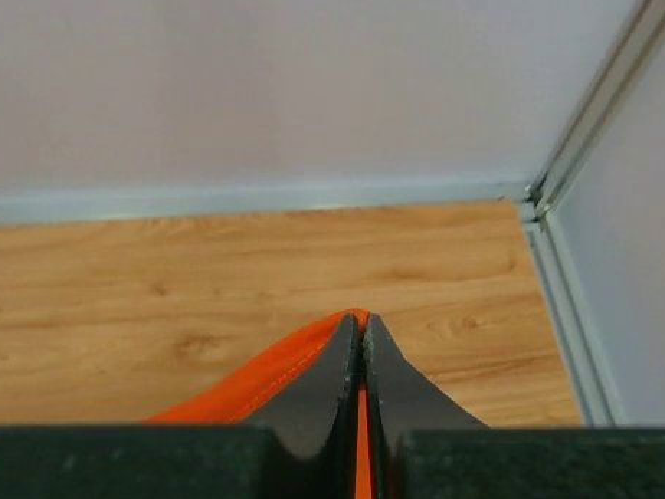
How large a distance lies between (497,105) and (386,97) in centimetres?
11.8

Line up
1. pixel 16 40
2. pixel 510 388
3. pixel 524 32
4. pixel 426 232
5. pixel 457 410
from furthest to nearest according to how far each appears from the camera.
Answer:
pixel 426 232 → pixel 510 388 → pixel 524 32 → pixel 16 40 → pixel 457 410

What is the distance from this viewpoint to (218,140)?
565 mm

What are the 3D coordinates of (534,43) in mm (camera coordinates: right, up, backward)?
(184, 187, -498)

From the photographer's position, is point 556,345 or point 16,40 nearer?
point 16,40

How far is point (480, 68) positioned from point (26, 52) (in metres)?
0.39

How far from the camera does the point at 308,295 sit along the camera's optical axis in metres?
0.57

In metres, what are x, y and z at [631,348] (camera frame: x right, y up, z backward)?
(0.302, -0.100, -0.542)

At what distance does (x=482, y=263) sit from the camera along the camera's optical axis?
23.68 inches

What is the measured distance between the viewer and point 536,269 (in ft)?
2.04

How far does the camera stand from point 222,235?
604 mm

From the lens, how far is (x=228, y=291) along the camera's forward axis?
0.57 metres

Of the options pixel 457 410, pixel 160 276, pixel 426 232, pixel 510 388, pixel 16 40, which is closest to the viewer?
pixel 457 410

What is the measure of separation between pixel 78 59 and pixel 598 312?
0.56 m

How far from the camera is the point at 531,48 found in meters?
0.50

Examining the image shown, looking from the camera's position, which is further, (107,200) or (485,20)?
(107,200)

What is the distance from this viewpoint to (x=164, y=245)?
594 millimetres

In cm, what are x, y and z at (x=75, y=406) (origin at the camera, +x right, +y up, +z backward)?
(-22.8, -14.0, -50.3)

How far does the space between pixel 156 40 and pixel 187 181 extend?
0.594 ft

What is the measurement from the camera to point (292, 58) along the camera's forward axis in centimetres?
48.9

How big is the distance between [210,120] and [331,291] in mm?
205

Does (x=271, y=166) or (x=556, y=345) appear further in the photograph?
(x=271, y=166)

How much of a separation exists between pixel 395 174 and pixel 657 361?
333 millimetres
